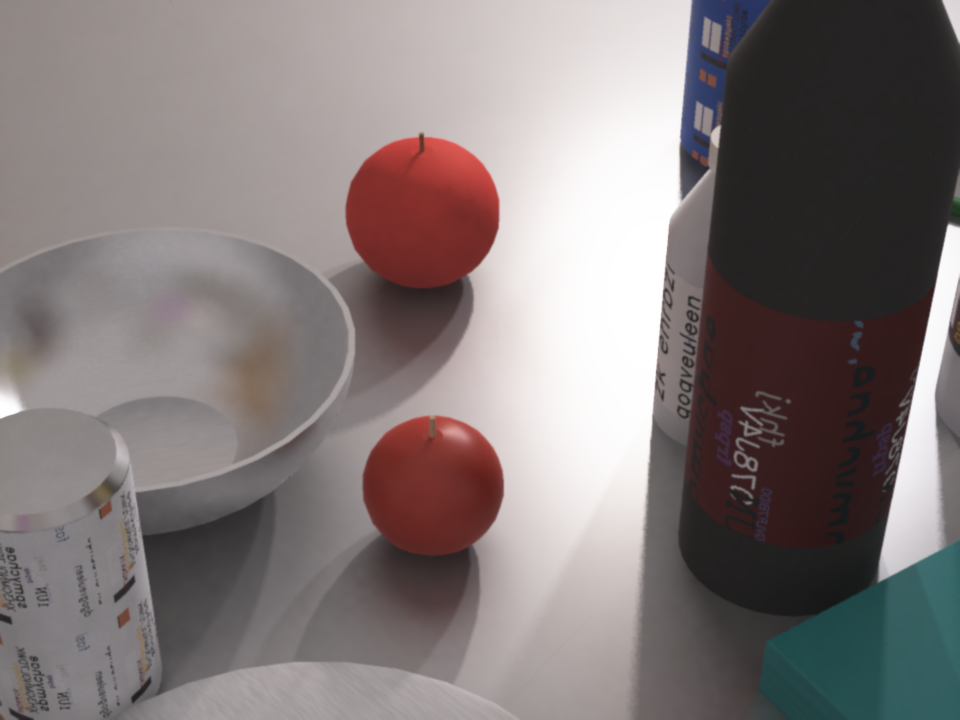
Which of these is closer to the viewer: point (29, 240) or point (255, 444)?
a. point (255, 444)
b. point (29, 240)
a
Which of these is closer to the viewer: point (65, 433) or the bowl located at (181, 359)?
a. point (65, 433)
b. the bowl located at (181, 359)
a
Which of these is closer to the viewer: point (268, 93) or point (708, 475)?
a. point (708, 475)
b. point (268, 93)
a
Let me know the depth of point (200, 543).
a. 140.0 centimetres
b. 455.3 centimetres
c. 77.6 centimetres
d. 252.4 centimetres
c
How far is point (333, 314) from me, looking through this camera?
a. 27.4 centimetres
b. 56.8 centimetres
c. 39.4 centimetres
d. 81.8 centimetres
d
